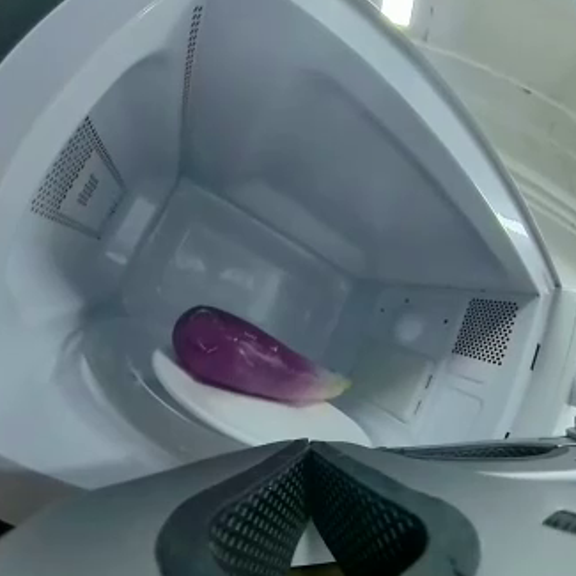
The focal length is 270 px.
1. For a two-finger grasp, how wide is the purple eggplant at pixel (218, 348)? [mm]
40mm
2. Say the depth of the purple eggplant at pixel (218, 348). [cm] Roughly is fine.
15cm
